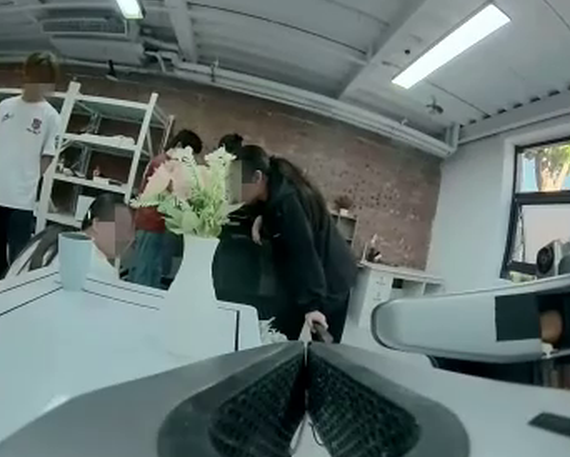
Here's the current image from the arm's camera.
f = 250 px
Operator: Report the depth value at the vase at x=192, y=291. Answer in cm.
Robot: 38 cm
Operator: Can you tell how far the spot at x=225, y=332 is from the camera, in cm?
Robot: 51 cm
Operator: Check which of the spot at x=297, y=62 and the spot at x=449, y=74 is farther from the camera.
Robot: the spot at x=297, y=62
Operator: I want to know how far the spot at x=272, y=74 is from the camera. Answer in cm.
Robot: 290 cm
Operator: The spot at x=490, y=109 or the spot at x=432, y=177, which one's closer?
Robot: the spot at x=490, y=109
